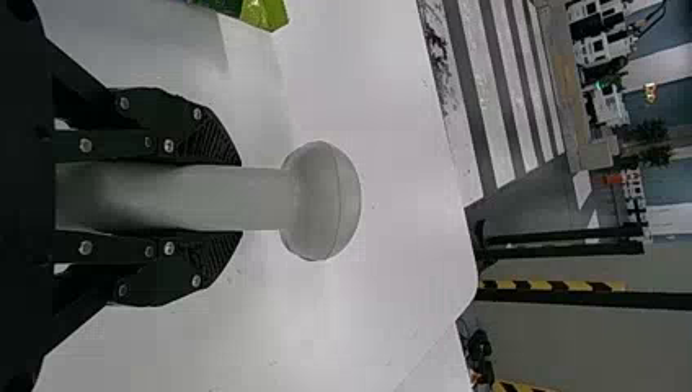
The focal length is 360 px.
camera range to the spot at x=560, y=355 = 1.95 m.
the spot at x=619, y=213 depth value = 11.02 m.
the spot at x=560, y=355 distance from the spot at x=457, y=44 = 2.18 m.
depth offset the spot at x=550, y=311 relative to the spot at x=645, y=338 = 0.26 m.
